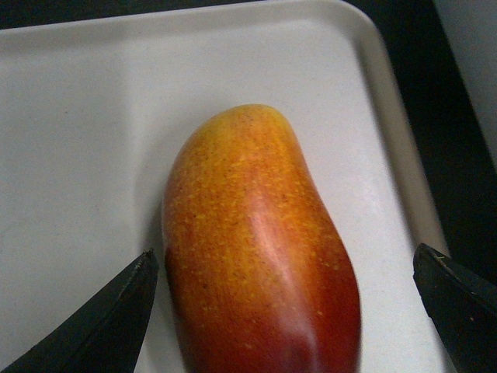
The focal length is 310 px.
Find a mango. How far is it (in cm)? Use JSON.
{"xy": [256, 256], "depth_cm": 8.5}
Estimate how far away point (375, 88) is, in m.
0.159
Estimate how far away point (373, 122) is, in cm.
15.6
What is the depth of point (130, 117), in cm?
15.3
